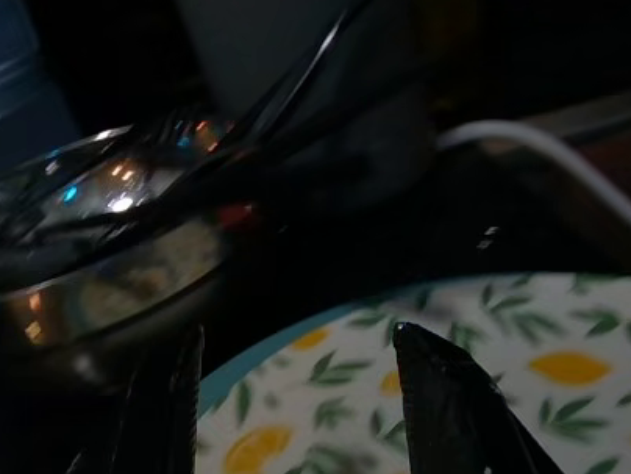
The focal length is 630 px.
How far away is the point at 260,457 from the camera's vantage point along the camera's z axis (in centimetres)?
18.1

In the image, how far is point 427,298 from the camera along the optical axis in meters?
0.224

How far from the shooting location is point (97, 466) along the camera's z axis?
7.1 centimetres

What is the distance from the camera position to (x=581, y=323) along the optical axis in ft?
0.656

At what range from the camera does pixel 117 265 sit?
0.198 meters

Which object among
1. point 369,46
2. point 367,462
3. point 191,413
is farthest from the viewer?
point 369,46

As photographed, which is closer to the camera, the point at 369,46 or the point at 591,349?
the point at 591,349

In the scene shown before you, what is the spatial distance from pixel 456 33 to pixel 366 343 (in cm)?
31.0

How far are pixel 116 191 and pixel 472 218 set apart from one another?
17.8 centimetres

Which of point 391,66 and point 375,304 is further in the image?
point 391,66

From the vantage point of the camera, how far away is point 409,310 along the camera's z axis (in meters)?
0.221

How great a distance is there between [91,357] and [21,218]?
0.120 meters

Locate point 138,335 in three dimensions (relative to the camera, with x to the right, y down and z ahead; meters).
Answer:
(-0.062, 0.034, 0.211)

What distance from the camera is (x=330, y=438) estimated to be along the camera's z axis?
0.184 meters

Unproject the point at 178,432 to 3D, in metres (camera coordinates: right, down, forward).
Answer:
(-0.018, 0.026, 0.080)

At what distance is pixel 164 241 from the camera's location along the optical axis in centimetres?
20.6

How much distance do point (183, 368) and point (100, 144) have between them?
260mm

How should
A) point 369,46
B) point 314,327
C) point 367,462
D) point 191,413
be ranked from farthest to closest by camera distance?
point 369,46, point 314,327, point 367,462, point 191,413

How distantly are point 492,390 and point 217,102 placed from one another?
11.09 inches

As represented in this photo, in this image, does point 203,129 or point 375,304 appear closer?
point 375,304

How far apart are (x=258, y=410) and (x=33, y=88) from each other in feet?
0.914

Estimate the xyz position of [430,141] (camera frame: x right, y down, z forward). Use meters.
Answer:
(0.063, -0.052, 0.358)

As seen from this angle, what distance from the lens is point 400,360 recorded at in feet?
0.366
